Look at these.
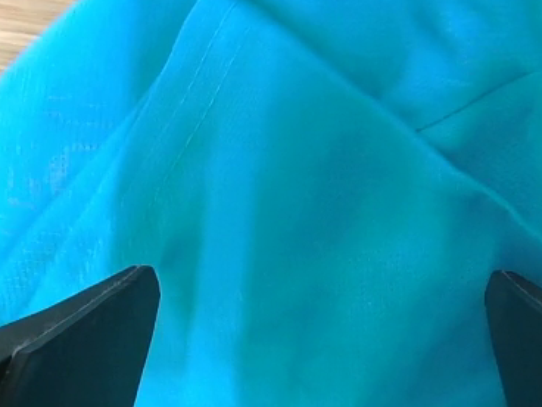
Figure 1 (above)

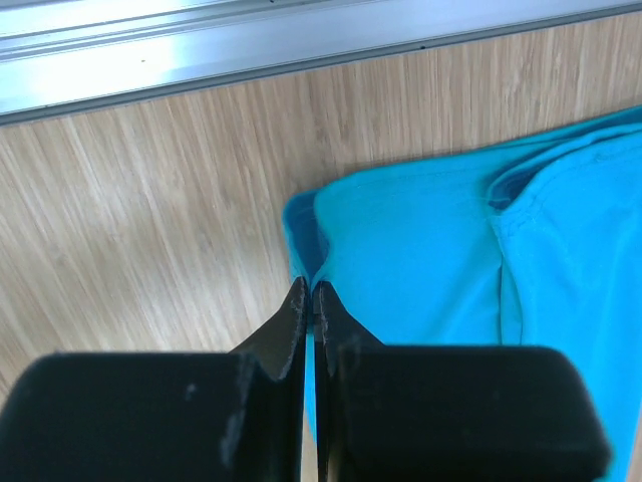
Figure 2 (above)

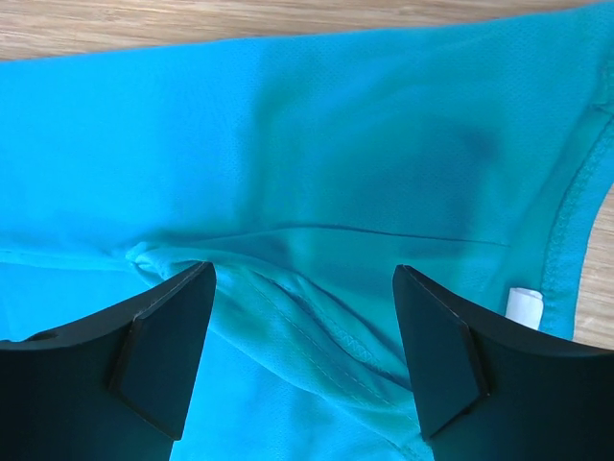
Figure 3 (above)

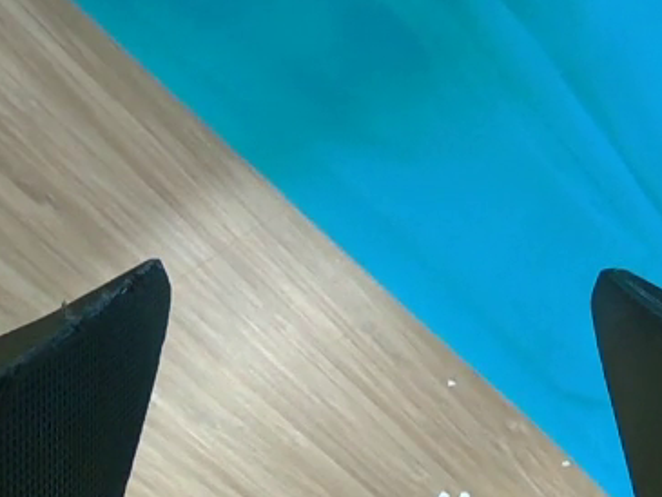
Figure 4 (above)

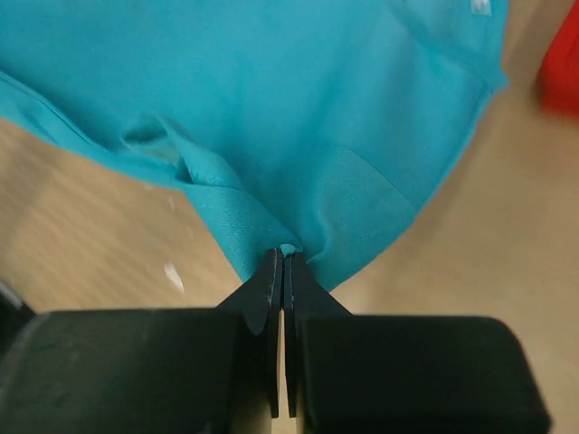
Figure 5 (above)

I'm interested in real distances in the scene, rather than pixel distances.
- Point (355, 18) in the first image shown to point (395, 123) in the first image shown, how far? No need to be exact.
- 0.03m
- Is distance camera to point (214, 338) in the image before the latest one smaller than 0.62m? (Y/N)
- Y
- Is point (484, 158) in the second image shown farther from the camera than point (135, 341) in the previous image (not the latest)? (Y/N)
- Y
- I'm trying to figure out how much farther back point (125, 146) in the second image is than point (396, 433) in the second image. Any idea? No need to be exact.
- 0.15m
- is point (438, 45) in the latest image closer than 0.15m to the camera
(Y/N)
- N
